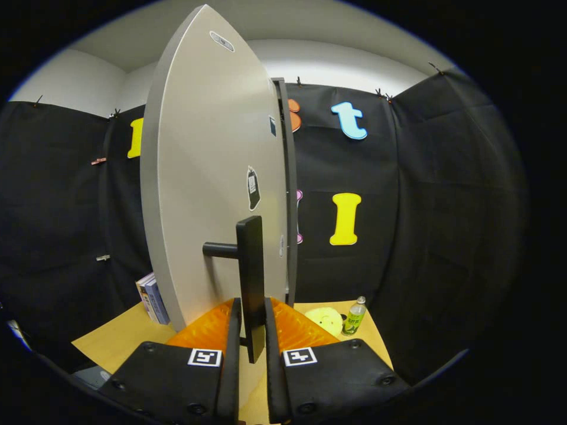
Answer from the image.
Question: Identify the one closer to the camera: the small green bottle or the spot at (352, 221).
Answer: small green bottle

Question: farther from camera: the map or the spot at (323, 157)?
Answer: No map in view

